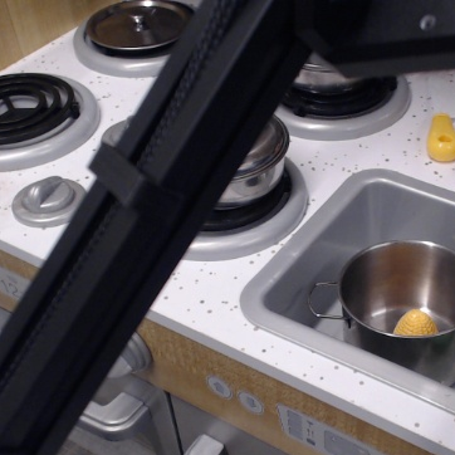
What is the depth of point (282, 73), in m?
0.18
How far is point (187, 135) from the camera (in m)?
0.17
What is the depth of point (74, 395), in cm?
18.8
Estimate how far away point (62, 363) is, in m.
0.18
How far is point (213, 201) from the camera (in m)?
0.19
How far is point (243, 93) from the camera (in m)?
0.17
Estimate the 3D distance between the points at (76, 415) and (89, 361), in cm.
1.7
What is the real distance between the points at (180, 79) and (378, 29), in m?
0.05
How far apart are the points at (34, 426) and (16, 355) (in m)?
0.02
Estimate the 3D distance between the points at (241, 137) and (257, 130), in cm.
0.5
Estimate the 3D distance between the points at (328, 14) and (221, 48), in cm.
2.6
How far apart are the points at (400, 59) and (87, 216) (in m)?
0.08
